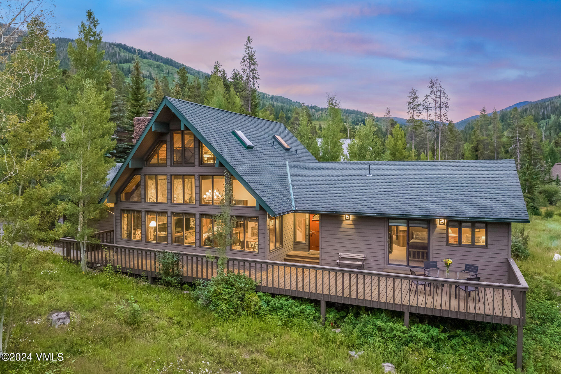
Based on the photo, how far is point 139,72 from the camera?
33969mm

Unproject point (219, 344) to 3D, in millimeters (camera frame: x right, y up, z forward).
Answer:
(-1486, -3845, 7723)

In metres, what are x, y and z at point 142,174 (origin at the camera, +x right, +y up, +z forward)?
(-5.96, 0.55, 13.73)

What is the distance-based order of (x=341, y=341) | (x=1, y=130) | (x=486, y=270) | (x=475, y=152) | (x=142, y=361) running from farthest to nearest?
1. (x=475, y=152)
2. (x=486, y=270)
3. (x=341, y=341)
4. (x=142, y=361)
5. (x=1, y=130)

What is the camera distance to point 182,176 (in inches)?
514

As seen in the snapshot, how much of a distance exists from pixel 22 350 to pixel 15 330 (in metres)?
1.14

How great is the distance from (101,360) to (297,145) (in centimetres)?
1447

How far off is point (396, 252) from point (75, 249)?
12619 mm

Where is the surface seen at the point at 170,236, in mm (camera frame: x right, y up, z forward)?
(-4625, -2080, 13289)

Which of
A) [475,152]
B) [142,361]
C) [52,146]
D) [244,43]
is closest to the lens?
[142,361]

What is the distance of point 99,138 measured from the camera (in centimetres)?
1252

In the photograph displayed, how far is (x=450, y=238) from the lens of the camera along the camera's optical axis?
10352mm

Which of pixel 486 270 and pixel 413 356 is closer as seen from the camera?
pixel 413 356

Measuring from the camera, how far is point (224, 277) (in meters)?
9.76

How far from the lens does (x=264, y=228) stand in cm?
1152

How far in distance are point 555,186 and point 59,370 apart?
4378 centimetres

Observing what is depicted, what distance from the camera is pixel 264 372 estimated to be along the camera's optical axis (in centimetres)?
666

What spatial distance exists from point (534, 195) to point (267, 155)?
28697mm

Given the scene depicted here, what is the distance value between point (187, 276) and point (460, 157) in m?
60.2

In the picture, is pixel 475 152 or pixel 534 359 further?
pixel 475 152

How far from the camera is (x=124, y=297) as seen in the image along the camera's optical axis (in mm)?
10070

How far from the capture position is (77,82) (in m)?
18.3
